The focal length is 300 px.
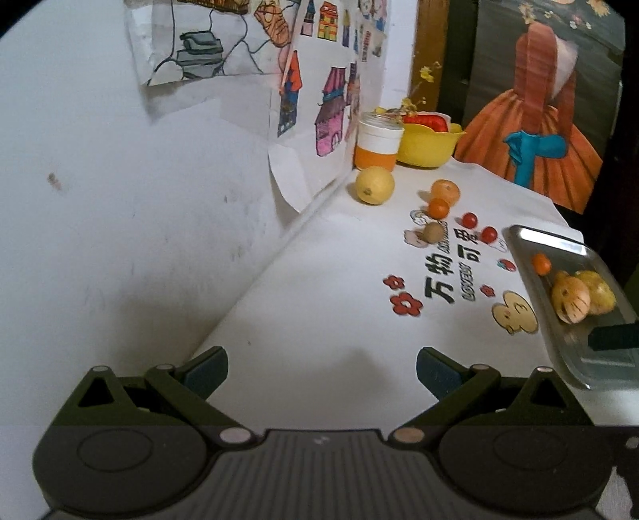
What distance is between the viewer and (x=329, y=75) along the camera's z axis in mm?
271

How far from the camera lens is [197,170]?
0.160 meters

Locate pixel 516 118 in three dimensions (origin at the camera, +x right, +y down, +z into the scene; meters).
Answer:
(0.639, -0.521, 0.715)

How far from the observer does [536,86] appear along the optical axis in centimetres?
61.7

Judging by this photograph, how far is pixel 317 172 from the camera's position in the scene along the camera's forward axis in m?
0.327

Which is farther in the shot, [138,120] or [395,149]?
[395,149]

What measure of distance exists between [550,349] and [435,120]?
0.488 meters

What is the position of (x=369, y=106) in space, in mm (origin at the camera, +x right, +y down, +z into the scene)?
(100, -357, 545)

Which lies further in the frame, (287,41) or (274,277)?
(274,277)

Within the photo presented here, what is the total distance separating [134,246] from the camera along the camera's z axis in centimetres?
12.9

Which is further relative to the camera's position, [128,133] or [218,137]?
[218,137]

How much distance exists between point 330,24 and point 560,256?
0.456 metres

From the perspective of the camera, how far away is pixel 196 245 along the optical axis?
7.13 inches

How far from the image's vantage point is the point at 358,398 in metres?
0.186

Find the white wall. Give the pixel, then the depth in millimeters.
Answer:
(120,200), 112 millimeters

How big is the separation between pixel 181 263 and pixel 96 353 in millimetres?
77

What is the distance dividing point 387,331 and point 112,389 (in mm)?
203

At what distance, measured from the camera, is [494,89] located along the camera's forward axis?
687mm
